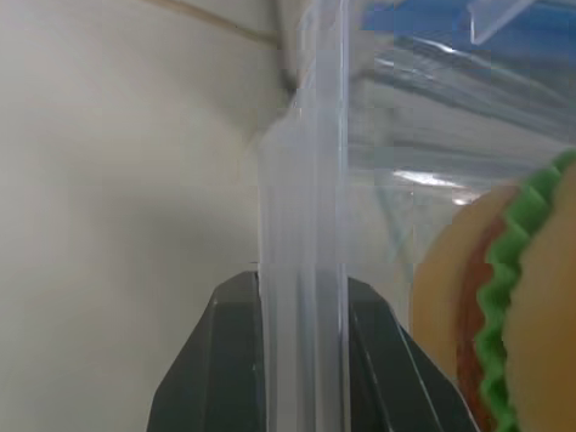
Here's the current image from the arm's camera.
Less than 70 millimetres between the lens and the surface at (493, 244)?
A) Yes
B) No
B
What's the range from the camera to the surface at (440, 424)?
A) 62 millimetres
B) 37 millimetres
A
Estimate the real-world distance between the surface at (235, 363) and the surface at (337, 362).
18 millimetres.
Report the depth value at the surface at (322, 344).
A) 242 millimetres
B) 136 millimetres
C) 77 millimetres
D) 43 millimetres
C
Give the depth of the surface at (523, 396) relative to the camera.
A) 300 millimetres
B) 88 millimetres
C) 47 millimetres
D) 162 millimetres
B
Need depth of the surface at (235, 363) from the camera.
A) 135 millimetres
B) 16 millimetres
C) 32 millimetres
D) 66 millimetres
D
